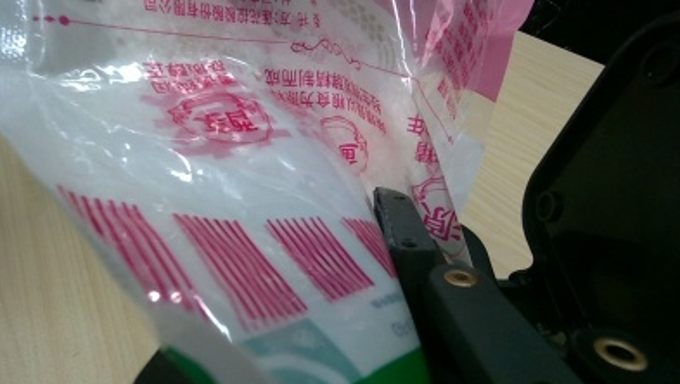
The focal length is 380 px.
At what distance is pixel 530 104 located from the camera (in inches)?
14.55

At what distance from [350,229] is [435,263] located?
0.067ft

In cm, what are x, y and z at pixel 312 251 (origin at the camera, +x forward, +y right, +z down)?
(8.0, -0.6, 1.3)

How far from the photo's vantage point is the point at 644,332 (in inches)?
2.75

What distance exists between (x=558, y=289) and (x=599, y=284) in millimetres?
15

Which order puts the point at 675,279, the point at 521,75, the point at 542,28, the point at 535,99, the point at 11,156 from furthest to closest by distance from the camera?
1. the point at 542,28
2. the point at 521,75
3. the point at 535,99
4. the point at 11,156
5. the point at 675,279

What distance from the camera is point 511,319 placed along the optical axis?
0.201 ft

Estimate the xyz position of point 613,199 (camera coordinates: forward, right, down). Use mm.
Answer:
(99, 72, 2)

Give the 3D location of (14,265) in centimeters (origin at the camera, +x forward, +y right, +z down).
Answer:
(20.8, -18.3, 4.1)

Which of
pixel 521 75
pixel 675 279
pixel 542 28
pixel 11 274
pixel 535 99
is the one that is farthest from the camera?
pixel 542 28

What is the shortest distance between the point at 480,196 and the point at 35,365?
27.4 cm

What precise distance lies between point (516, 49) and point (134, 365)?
0.497 metres

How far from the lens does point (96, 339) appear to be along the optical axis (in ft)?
0.598

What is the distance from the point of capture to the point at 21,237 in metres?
0.222

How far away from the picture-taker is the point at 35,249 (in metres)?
0.216

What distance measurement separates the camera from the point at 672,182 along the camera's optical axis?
84mm

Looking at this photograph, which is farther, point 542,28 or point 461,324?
point 542,28

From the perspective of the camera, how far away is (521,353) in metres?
0.054

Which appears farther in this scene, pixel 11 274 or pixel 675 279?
pixel 11 274

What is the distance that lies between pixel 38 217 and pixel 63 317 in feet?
0.268

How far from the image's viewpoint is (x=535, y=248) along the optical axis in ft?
0.403

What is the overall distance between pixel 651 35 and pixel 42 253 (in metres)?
0.287

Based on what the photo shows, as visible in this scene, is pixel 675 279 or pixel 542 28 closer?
pixel 675 279
